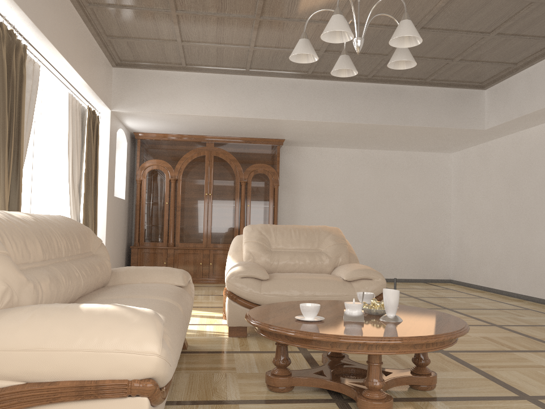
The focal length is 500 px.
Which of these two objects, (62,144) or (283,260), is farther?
(62,144)

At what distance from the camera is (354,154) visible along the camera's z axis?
8741 mm

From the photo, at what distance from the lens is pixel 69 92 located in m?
5.55

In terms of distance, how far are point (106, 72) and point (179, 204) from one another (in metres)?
2.43

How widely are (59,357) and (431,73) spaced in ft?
19.6

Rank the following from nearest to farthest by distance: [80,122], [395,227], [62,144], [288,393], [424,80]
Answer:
[288,393] → [80,122] → [62,144] → [424,80] → [395,227]

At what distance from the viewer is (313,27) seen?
509cm

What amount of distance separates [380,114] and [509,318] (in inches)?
120

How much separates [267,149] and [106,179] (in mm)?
2691

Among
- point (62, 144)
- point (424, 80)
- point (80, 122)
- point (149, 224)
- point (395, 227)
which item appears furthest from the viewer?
point (395, 227)

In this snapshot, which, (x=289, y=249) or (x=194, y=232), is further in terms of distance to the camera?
(x=194, y=232)

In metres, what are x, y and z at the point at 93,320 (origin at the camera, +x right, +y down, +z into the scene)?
(-0.57, 0.37, 1.60)

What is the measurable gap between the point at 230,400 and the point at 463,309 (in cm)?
404

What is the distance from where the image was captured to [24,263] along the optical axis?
206cm

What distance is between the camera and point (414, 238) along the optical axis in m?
8.79

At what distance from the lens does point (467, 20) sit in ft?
15.8

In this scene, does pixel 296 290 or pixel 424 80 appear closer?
pixel 296 290

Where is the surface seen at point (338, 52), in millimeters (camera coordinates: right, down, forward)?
(758, -1738, 5766)

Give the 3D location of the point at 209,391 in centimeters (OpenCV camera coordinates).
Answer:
(-32, 96, 258)

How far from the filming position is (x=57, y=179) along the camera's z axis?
6246 mm

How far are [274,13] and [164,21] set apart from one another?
1124 mm

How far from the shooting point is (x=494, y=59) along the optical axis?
5.85 metres

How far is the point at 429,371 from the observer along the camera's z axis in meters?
2.69
